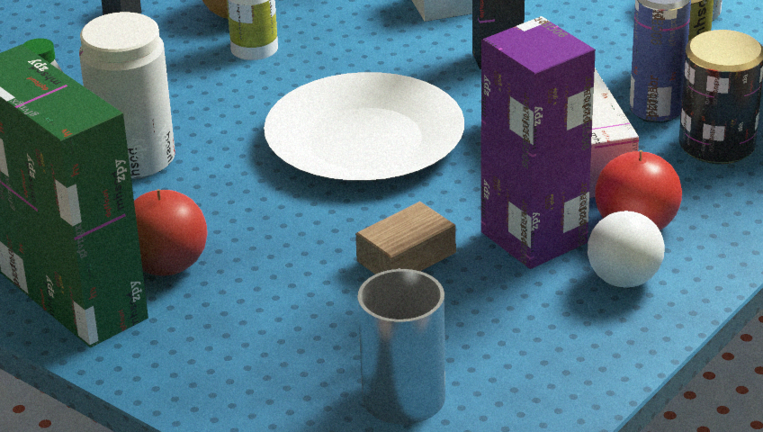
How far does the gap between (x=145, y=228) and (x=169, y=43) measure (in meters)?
0.43

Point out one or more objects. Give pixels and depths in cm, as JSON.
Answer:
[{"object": "block", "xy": [407, 240], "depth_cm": 171.6}, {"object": "ball", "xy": [625, 249], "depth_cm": 166.4}]

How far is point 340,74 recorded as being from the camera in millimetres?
2017

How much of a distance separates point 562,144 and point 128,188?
37.5cm

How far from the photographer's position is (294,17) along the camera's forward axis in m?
2.12

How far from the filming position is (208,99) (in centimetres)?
198.3

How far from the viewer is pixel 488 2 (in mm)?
1972

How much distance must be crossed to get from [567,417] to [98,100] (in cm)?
46.0

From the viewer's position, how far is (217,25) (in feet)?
6.91

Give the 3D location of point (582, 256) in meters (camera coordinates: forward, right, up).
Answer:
(1.745, 0.181, -0.037)

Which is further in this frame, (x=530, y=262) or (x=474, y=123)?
(x=474, y=123)

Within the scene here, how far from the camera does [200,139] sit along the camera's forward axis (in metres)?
1.92

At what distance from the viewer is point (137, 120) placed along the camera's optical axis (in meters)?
1.82

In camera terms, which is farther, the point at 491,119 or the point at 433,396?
the point at 491,119

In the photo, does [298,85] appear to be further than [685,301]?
Yes

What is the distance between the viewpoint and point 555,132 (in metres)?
1.67

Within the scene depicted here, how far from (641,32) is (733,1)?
28.8 cm

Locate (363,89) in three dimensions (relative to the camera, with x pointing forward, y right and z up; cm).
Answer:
(196.7, -1.9, 12.8)
